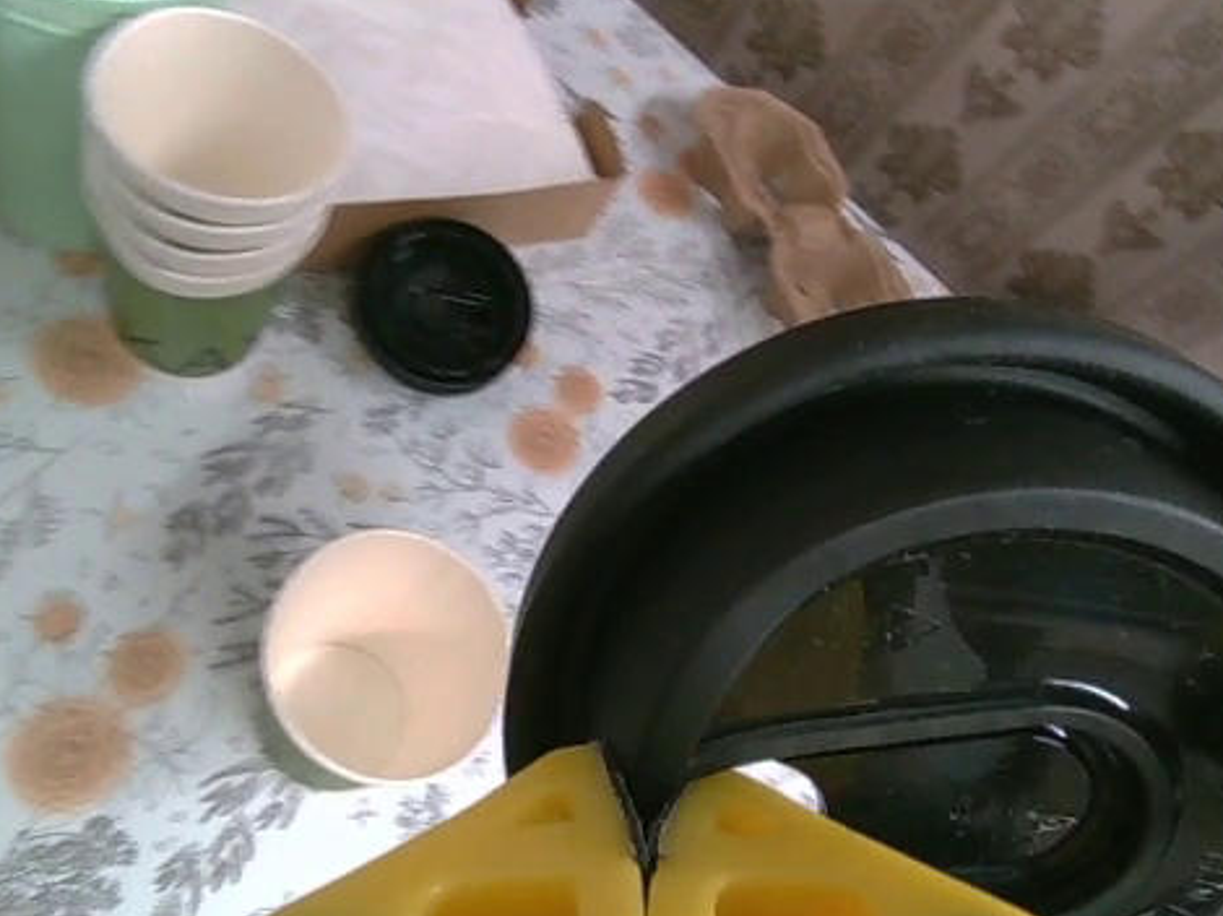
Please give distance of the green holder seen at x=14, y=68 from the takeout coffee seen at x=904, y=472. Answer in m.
Straight line: 0.413 meters.

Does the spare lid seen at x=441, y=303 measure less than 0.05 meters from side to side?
No

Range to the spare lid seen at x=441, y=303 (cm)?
Maybe 52.7 centimeters.

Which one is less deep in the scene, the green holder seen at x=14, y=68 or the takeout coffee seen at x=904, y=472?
The takeout coffee is closest.

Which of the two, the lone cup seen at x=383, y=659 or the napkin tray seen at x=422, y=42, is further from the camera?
The napkin tray is more distant.

